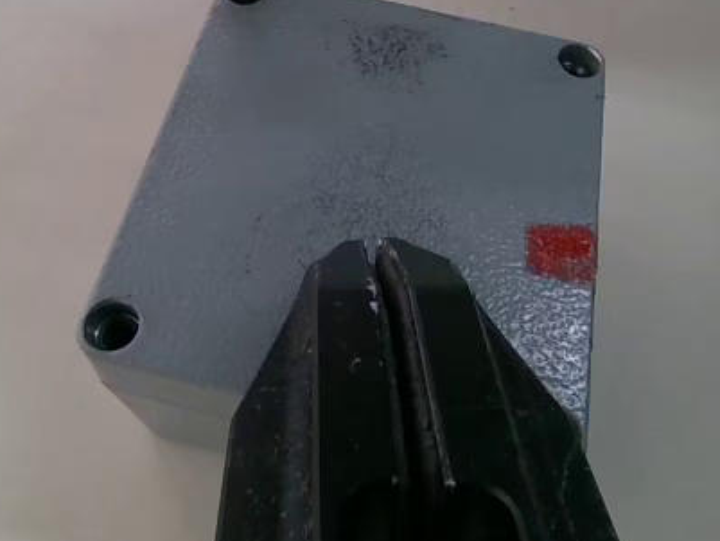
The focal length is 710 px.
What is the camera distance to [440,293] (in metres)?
0.082

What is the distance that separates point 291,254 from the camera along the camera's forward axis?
0.342 ft

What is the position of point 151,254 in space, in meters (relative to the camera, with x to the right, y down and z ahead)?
(-0.030, -0.002, 0.101)

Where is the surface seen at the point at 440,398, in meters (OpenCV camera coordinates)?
(0.007, 0.011, 0.066)

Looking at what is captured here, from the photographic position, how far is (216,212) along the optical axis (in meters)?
0.105

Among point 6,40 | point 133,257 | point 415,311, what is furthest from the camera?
point 6,40

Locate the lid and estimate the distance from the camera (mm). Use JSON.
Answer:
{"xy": [383, 164], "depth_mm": 112}

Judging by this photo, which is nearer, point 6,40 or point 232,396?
point 232,396

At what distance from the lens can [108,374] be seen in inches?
3.94

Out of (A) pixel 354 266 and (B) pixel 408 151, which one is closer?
(A) pixel 354 266

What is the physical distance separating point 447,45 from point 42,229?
10.0 centimetres

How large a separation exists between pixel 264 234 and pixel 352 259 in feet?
0.065

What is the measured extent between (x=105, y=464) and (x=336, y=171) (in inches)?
3.06

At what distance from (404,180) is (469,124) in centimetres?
1.6

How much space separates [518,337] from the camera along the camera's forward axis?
104 mm

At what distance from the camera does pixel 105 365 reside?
9.6cm

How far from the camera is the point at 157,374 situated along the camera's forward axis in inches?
3.75

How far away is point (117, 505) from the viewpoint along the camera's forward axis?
0.138m
